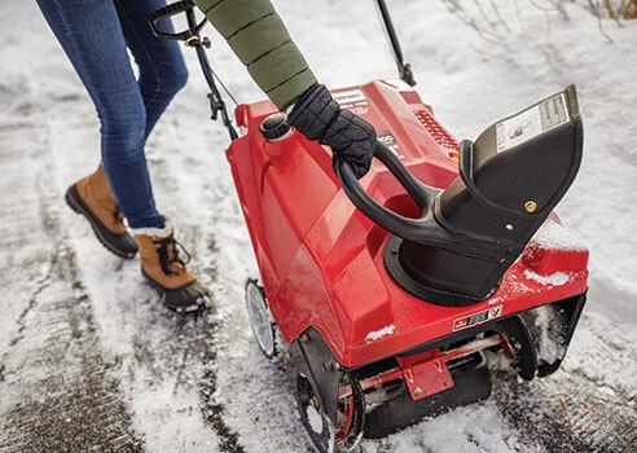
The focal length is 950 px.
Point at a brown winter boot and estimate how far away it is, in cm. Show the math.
Position in the image: (101, 212)
Endpoints: (82, 179), (130, 256)
Span in the image = sqrt((130 - 82)^2 + (256 - 179)^2) = 91 px
Real span: about 25.5 cm
Distance = focal length * real span / span in the image = 950 * 25.5 / 91 = 266.2 cm
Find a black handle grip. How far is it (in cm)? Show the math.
Position in the image: (379, 210)
Endpoints: (337, 155), (421, 220)
Span in the image = sqrt((421 - 337)^2 + (220 - 155)^2) = 106 px
Real span: about 19.0 cm
Distance = focal length * real span / span in the image = 950 * 19.0 / 106 = 170.3 cm
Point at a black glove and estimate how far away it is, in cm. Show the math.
Position in the image: (334, 128)
Endpoints: (299, 97), (370, 161)
Span in the image = sqrt((370 - 299)^2 + (161 - 97)^2) = 96 px
Real span: about 17.1 cm
Distance = focal length * real span / span in the image = 950 * 17.1 / 96 = 169.2 cm
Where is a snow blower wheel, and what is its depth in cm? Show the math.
Position in the image: (260, 320)
Endpoints: (250, 280), (271, 359)
Span in the image = sqrt((271 - 250)^2 + (359 - 280)^2) = 82 px
Real span: about 19.7 cm
Distance = focal length * real span / span in the image = 950 * 19.7 / 82 = 228.2 cm
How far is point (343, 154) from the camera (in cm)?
173.3
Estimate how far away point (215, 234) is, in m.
2.785
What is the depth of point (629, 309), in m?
2.322
